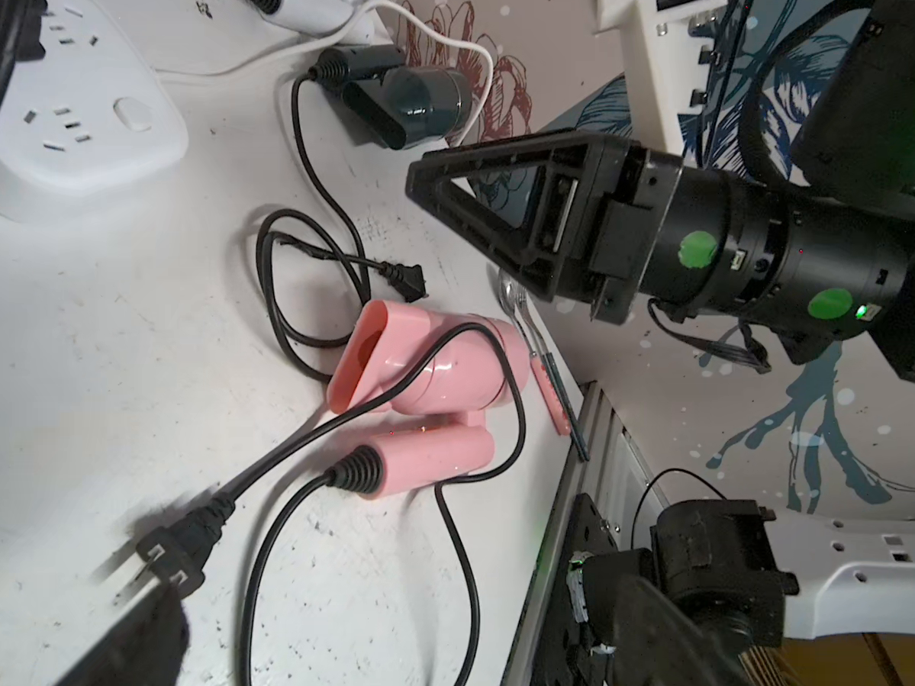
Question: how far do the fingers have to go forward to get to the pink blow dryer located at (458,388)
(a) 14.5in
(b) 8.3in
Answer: b

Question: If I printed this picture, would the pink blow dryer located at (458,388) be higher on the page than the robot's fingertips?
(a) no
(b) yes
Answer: b

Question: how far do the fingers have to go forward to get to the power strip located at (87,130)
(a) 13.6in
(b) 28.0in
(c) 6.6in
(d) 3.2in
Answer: c

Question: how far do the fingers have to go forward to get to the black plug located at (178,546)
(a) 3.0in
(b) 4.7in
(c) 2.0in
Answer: a

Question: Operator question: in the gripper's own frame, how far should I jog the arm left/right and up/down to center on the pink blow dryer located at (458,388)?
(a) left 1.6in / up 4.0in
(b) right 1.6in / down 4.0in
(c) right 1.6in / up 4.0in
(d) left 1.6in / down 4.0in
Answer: b

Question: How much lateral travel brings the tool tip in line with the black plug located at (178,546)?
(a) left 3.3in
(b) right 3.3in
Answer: a

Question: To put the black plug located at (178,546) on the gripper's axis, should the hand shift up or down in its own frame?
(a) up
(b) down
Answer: b

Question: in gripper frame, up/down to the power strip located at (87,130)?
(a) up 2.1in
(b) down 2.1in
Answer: a

